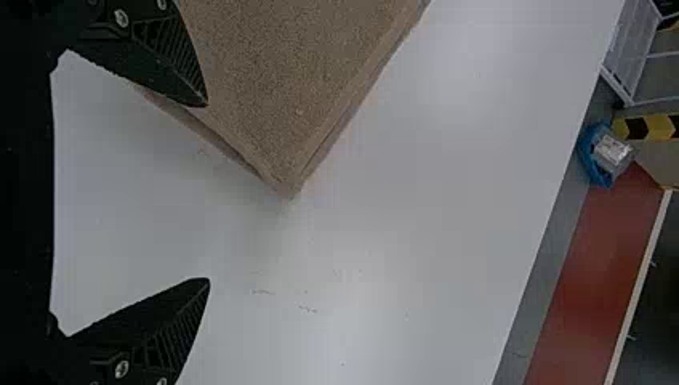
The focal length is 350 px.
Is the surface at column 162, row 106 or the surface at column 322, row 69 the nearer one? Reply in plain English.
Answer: The surface at column 162, row 106, it seems.
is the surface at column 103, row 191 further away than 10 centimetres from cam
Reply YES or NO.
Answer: YES
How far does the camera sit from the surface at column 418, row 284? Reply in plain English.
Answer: It's roughly 34.9 centimetres from the lens.
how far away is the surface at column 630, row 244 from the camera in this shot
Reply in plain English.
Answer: Approximately 220.1 centimetres.
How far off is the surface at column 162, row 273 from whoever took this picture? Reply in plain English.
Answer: I'd estimate 24.2 centimetres.
